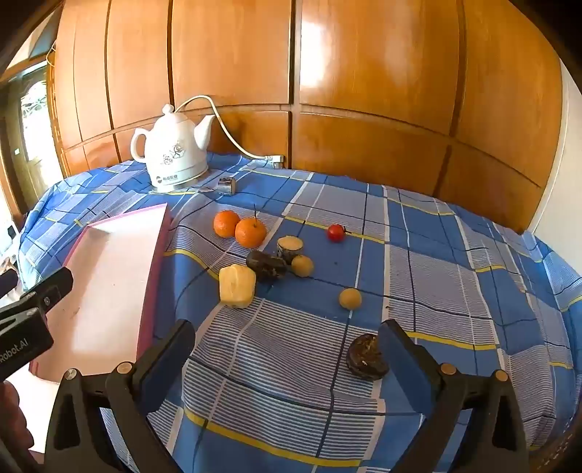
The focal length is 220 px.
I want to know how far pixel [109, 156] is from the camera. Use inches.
27.5 inches
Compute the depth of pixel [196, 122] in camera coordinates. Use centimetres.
53.4 centimetres
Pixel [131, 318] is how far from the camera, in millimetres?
201 millimetres
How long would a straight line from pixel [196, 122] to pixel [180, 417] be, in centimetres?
68.1 centimetres
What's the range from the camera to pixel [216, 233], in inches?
12.5 inches
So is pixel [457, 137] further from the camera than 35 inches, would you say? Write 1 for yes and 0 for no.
0
